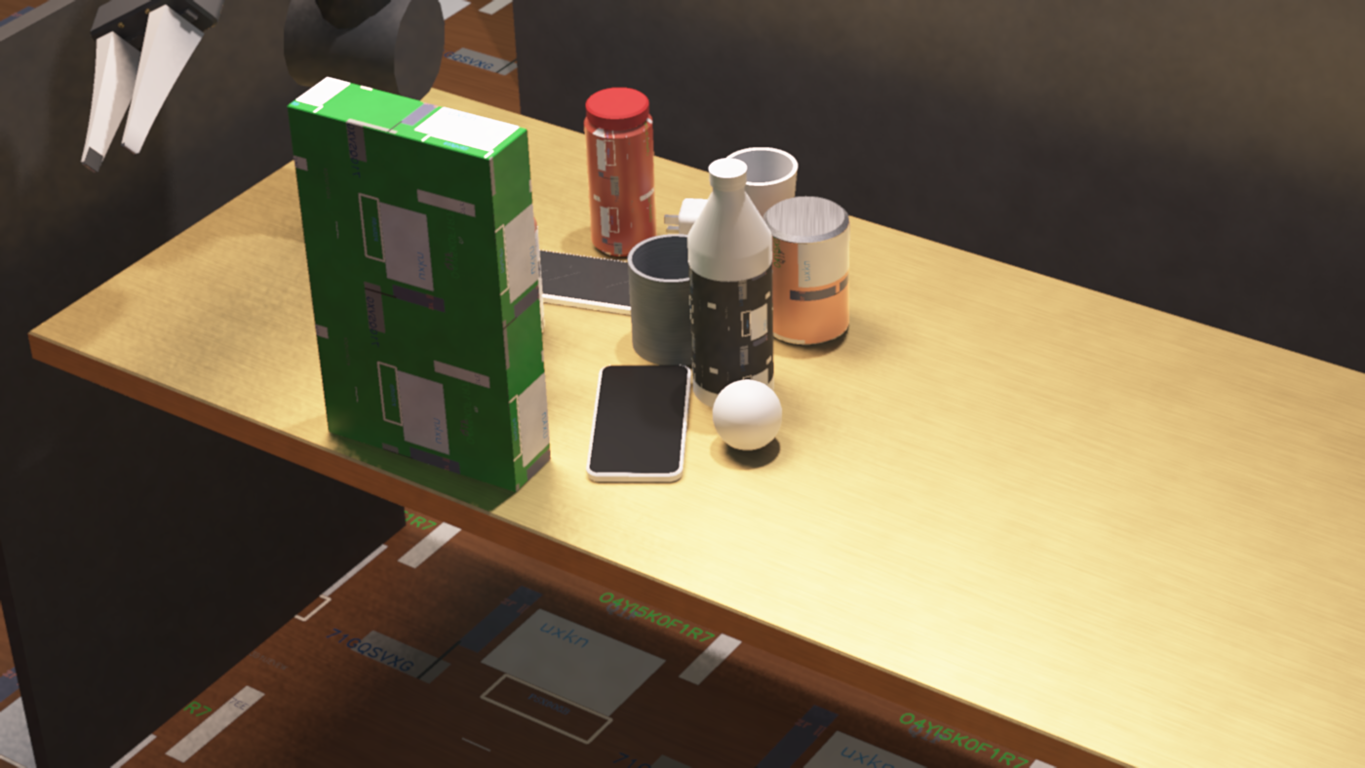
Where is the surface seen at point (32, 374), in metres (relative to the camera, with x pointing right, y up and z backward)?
(-0.608, 0.009, -2.617)

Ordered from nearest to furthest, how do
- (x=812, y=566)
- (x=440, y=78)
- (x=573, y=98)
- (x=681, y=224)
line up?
(x=812, y=566)
(x=681, y=224)
(x=573, y=98)
(x=440, y=78)

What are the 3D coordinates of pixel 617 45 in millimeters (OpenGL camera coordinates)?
(-67, 352, -2905)

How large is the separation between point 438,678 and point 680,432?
31.29 inches

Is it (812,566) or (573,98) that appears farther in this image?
(573,98)

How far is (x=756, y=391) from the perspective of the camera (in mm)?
2257

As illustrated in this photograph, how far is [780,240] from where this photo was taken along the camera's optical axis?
92.72 inches

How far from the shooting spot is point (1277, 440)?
2.273m

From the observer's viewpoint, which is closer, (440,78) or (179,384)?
(179,384)

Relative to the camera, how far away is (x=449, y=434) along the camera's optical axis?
7.383ft

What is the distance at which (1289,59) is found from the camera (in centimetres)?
245.6

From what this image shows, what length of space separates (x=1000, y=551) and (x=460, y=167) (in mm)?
509

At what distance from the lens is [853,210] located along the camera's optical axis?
111.44 inches

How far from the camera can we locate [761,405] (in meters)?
2.252

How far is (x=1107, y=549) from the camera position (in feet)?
7.089

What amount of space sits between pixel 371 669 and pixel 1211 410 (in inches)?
42.50

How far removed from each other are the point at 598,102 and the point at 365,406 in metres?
0.379
